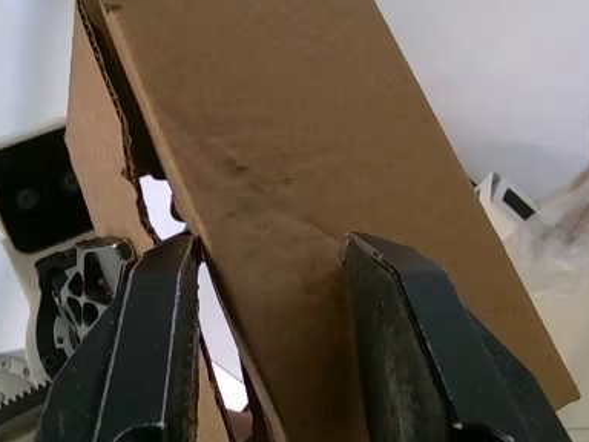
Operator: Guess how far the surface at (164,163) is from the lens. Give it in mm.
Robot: 104mm
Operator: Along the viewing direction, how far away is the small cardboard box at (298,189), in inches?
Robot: 4.3in
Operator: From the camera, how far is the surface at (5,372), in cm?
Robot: 27.0cm
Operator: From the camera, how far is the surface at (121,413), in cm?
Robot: 5.9cm
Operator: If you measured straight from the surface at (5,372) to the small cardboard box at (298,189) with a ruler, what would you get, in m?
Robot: 0.223m
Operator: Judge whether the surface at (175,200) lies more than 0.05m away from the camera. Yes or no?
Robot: yes
